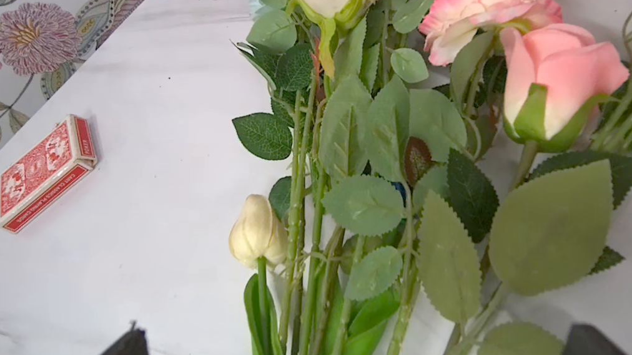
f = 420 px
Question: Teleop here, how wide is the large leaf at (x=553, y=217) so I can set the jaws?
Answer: 5.6 centimetres

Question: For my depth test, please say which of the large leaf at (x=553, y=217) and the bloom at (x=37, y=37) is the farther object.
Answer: The bloom

